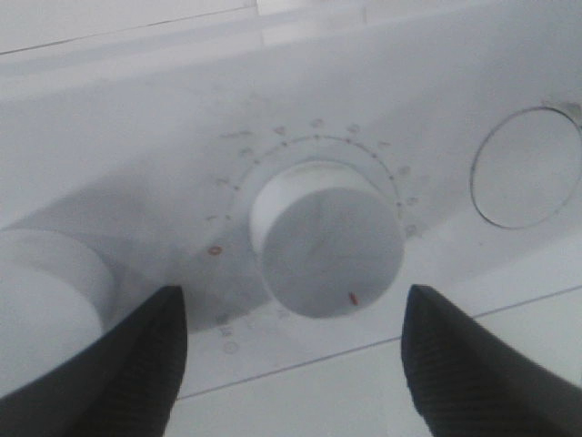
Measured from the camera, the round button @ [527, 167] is 13.0 cm away.
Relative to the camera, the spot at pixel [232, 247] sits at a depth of 12.2 cm.
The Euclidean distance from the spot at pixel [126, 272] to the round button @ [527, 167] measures 11.4 cm.
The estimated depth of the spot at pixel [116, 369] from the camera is 7.8 cm.
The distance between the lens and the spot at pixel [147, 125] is 10.6 cm.
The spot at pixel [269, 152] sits 11.4 cm from the camera.
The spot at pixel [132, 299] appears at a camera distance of 12.3 cm.
